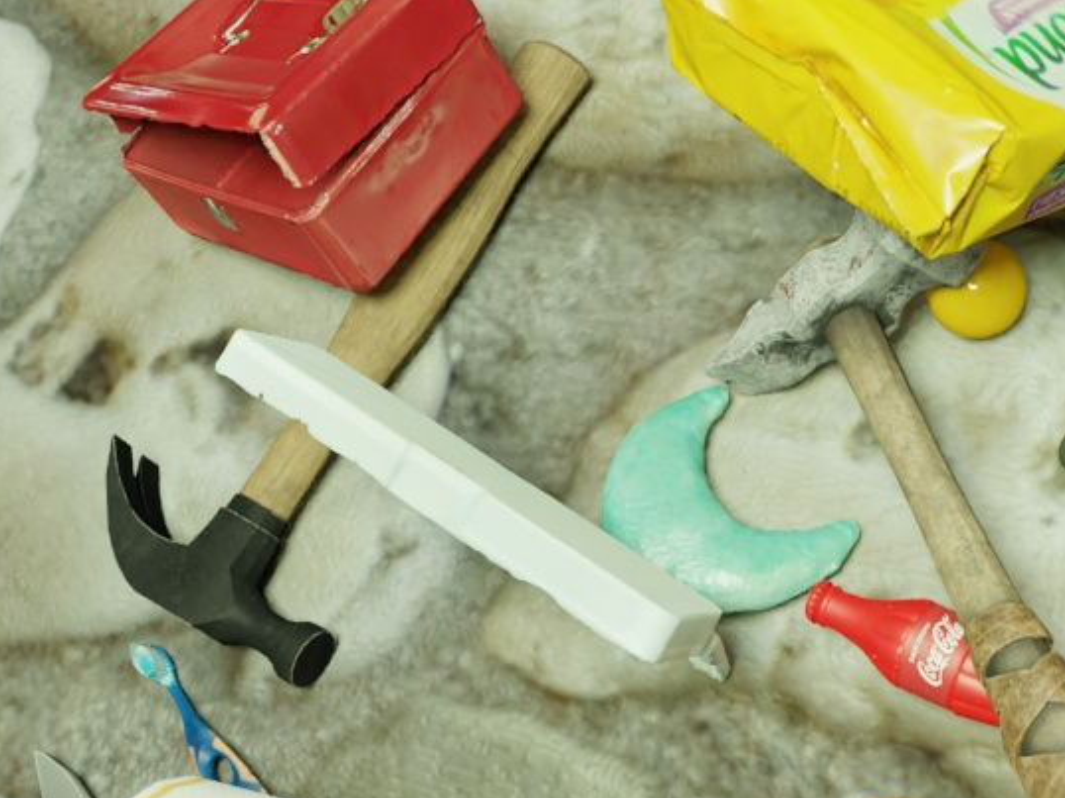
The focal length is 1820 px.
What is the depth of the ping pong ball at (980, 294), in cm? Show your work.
Opposite edges: (943, 327), (1021, 262)
Actual size parallel to the image plane ≈ 4.1 cm
Size in pixels = √((1021 − 943)² + (327 − 262)²) = 102 px
Depth = focal length × actual size ÷ size in pixels = 1820 × 4.1 ÷ 102 = 73.2 cm
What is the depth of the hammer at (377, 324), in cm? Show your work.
Opposite edges: (556, 47), (275, 674)
Actual size parallel to the image plane ≈ 30.5 cm
Size in pixels = √((556 − 275)² + (674 − 47)²) = 687 px
Depth = focal length × actual size ÷ size in pixels = 1820 × 30.5 ÷ 687 = 80.8 cm
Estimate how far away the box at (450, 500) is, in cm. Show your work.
Opposite edges: (229, 338), (710, 650)
Actual size parallel to the image plane ≈ 21.5 cm
Size in pixels = √((710 − 229)² + (650 − 338)²) = 573 px
Depth = focal length × actual size ÷ size in pixels = 1820 × 21.5 ÷ 573 = 68.3 cm
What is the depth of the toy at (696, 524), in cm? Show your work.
Opposite edges: (635, 424), (801, 596)
Actual size parallel to the image plane ≈ 9.6 cm
Size in pixels = √((801 − 635)² + (596 − 424)²) = 239 px
Depth = focal length × actual size ÷ size in pixels = 1820 × 9.6 ÷ 239 = 73.1 cm
